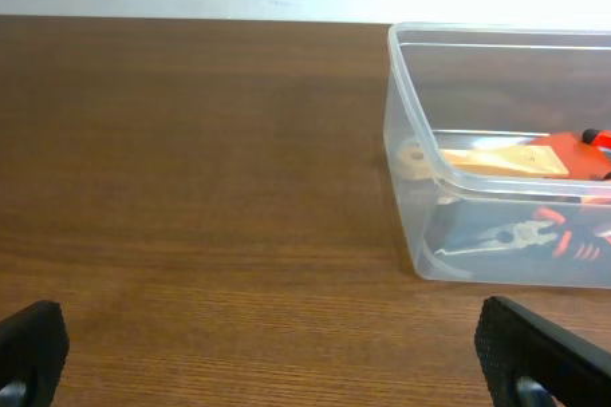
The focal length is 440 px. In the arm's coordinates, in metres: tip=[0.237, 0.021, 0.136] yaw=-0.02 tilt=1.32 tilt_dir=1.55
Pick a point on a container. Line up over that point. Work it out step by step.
Container: pixel (495, 87)
Going straight down, the gripper lands: below the picture
Gap right in the picture ≈ 0.185 m
Gap up in the picture ≈ 0.275 m
Picture right, in the arm's axes = (cos(yaw), sin(yaw)) = (cos(-0.02), sin(-0.02)) = (1.000, -0.020)
Picture up, in the arm's axes = (-sin(yaw), cos(yaw)) = (0.020, 1.000)
Move = gap right × picture right + gap up × picture up = 0.185 × (1.000, -0.020) + 0.275 × (0.020, 1.000) = (0.191, 0.271) m
Goal = tip + move = (0.237, 0.021) + (0.191, 0.271) = (0.428, 0.292) m
Length of the move = √(0.191² + 0.271²) = 0.332 m
Lined up already (within 0.02 m)? 0.332 ≥ 0.02, so no
